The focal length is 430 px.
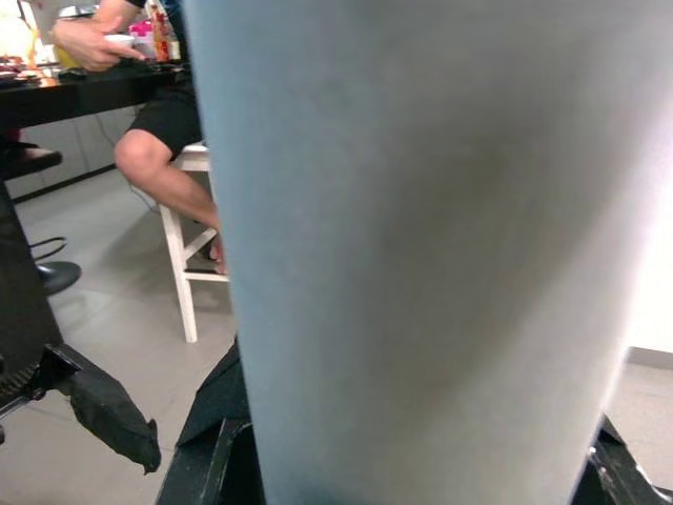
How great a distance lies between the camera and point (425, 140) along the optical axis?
38 mm

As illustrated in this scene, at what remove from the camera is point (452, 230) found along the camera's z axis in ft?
0.136

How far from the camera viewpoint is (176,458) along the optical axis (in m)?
0.062

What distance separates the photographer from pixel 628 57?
0.036 meters

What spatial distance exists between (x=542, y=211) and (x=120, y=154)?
1.044 meters

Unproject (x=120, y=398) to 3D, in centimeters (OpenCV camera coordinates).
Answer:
(-9.7, 6.6, 19.0)

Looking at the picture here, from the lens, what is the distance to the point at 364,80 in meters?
0.038

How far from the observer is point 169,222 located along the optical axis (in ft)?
3.634

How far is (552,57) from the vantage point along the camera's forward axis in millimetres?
35

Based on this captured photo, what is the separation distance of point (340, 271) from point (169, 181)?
3.370 ft

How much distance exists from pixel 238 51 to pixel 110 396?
19.3 centimetres

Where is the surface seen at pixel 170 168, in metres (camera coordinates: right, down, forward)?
(-0.387, -0.187, 0.985)

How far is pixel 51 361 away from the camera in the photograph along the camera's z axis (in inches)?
8.28

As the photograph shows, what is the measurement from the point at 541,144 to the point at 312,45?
0.022 m

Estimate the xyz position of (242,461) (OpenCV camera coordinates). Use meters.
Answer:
(-0.014, 0.032, 0.064)

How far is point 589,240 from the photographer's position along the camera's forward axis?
4.2cm

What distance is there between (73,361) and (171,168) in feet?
2.813
